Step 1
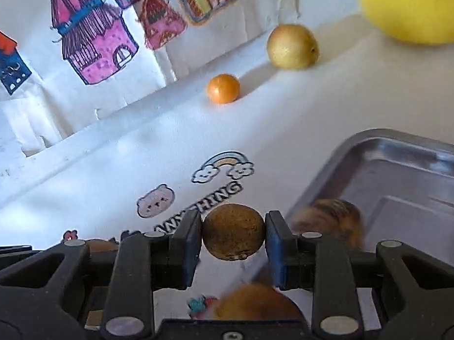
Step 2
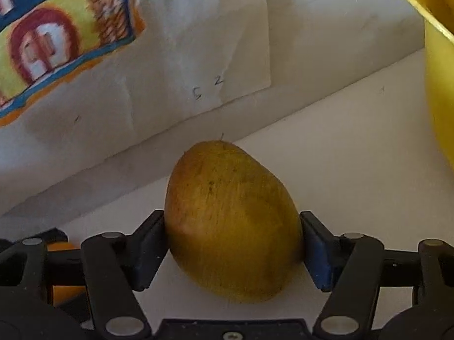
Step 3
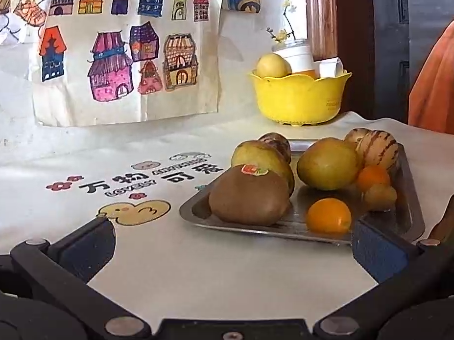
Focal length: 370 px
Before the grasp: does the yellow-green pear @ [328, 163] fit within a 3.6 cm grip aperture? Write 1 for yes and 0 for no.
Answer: 0
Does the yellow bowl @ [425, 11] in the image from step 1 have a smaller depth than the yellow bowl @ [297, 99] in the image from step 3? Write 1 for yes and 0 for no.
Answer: 1
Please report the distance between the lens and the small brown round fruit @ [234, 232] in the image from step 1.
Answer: Around 13 cm
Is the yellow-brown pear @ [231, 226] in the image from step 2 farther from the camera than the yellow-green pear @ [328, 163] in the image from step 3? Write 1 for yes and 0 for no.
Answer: 0
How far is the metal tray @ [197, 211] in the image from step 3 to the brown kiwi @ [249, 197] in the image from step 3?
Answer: Around 6 cm
